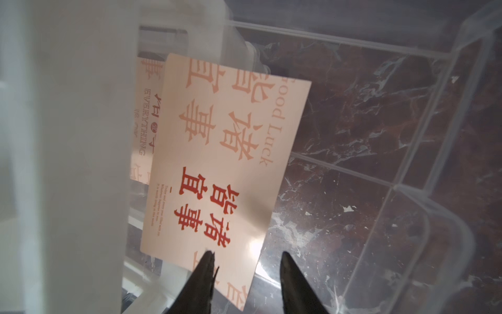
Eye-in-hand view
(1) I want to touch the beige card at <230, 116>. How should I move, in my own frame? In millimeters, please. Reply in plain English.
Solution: Measured from the fingertips in the gripper frame, the beige card at <230, 116> lies 10 mm to the left, 61 mm up and 46 mm forward.
